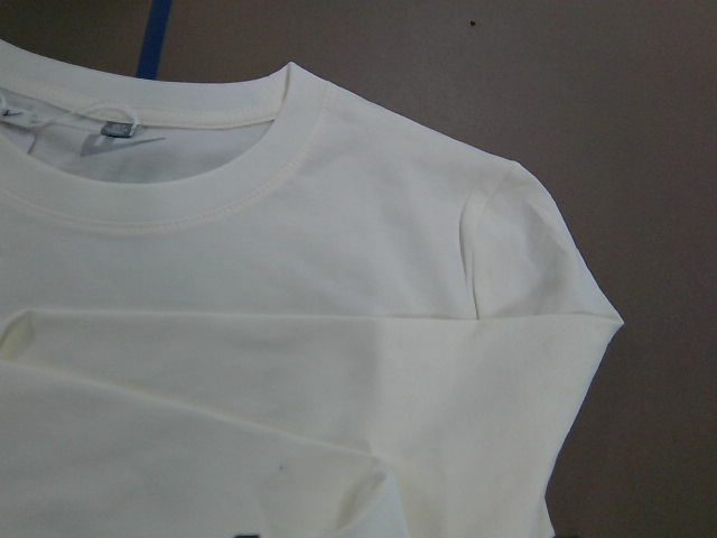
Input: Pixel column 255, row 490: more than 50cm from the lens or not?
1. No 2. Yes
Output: 1
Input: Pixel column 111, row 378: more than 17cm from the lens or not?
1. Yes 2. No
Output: 1
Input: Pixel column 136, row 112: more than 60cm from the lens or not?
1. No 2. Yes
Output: 1
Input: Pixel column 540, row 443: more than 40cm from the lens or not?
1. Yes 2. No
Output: 2
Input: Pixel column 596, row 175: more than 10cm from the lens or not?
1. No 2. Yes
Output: 2
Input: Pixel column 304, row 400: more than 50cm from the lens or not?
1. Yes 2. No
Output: 2
